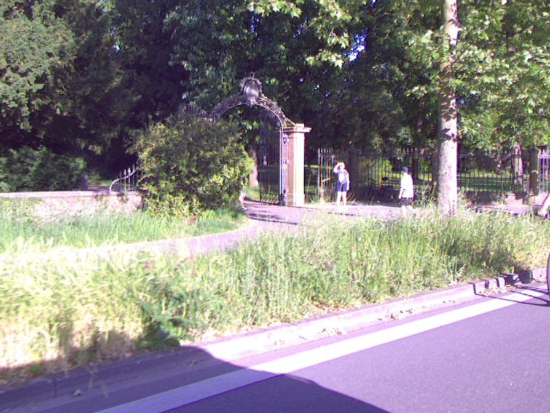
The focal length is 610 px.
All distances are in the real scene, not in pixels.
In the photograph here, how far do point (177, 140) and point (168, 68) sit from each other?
24.8 meters

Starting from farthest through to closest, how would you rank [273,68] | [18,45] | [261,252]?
[273,68]
[18,45]
[261,252]

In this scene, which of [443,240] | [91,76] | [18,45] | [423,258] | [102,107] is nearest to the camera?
[423,258]

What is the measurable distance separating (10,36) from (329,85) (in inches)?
719

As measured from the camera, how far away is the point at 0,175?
2438 centimetres

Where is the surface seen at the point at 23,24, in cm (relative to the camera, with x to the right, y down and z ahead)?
(-912, -633, 2078)

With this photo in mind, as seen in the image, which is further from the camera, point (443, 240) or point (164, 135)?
point (164, 135)

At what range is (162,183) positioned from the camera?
735 inches

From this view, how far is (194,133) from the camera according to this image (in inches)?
758

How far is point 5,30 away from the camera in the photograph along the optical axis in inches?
751

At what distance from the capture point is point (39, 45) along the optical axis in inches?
819

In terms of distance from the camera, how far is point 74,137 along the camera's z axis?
26898mm

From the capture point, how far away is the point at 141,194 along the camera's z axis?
65.7 feet

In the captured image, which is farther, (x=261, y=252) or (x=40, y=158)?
(x=40, y=158)

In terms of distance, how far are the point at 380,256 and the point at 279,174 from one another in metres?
17.0

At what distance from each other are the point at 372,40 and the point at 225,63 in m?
19.8

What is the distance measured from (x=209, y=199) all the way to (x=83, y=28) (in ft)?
29.4

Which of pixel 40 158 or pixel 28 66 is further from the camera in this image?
pixel 40 158

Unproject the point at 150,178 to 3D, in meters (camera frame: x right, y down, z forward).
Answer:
(-4.05, -0.85, 19.42)

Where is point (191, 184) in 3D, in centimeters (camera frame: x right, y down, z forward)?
(-261, -66, 1877)

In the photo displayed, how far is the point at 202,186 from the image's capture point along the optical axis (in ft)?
61.8

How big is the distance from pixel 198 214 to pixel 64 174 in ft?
31.6

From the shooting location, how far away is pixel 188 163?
735 inches
